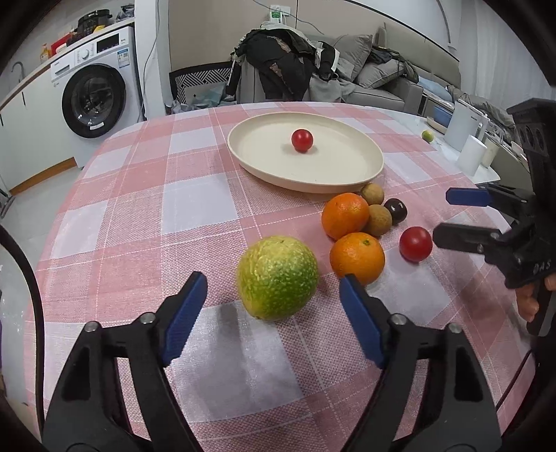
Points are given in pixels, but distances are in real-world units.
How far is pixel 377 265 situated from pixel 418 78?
2192 mm

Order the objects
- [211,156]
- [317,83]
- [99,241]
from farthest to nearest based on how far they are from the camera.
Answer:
[317,83], [211,156], [99,241]

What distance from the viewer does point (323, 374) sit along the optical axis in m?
0.121

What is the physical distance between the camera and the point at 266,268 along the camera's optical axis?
132 mm

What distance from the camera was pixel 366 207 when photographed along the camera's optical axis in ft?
0.616

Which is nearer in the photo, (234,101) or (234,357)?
(234,357)

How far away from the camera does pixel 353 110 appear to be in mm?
540

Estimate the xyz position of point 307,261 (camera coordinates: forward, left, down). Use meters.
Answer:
(0.140, -0.024, 0.028)

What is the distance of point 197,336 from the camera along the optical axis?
13.8cm

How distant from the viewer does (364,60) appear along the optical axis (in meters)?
1.441

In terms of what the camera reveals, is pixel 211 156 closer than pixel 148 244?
No

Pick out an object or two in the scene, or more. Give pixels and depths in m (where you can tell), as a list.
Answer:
- clothes-draped chair (278, 70): 0.912 m
- small green fruit (428, 136): 0.692 m
- cream plate (306, 183): 0.222 m
- large green-yellow fruit (277, 277): 0.129 m
- washing machine (94, 101)

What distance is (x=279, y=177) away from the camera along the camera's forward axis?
227mm

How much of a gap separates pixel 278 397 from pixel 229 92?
6.318 ft

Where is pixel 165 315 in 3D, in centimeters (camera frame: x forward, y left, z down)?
(7.4, 4.4, 4.0)

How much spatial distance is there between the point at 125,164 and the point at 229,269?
0.285 m

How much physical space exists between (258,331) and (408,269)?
0.528 feet

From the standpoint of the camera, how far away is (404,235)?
0.191 meters
